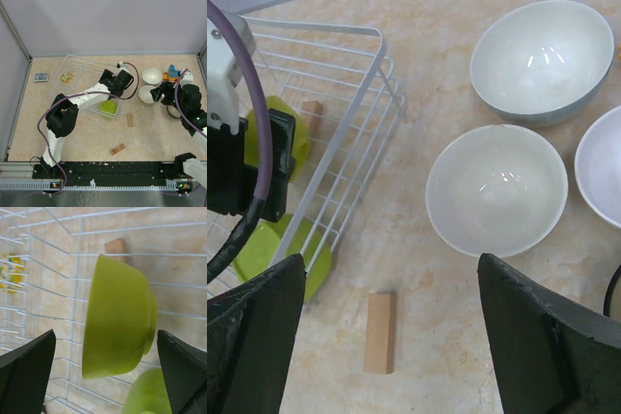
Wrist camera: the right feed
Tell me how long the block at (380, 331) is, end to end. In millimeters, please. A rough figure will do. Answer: 75 millimeters
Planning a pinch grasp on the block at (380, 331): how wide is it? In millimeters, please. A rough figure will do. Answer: 28 millimeters
